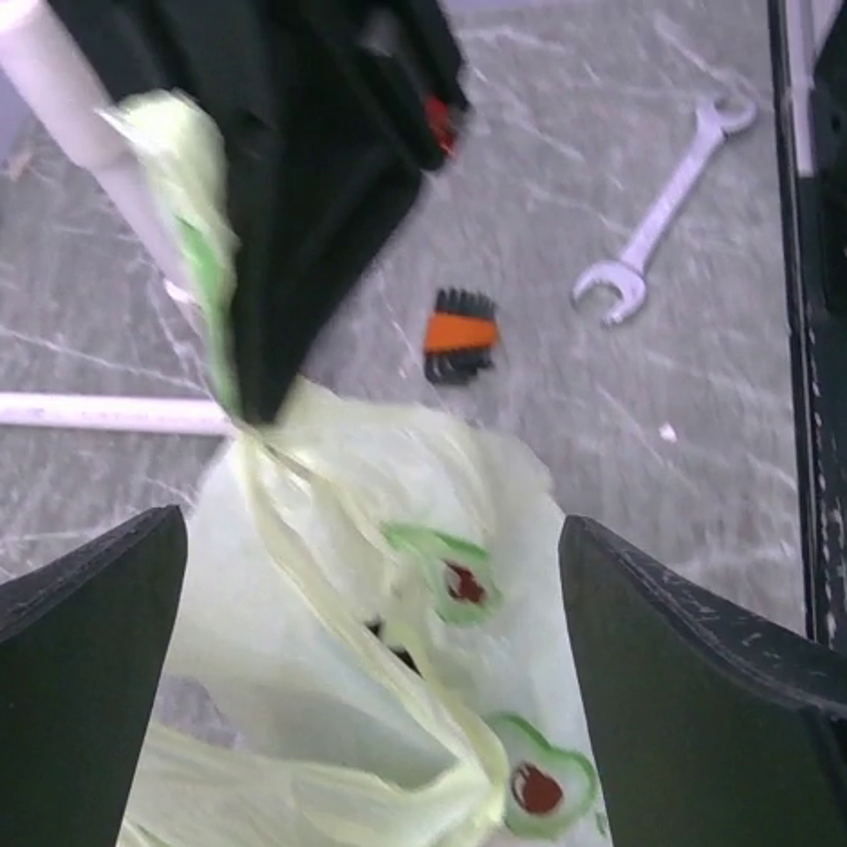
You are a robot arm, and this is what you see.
Operator: how much further forward from the jaw tips to the plastic bag at x=374, y=522
(in m) Digits only.
Robot: 0.047
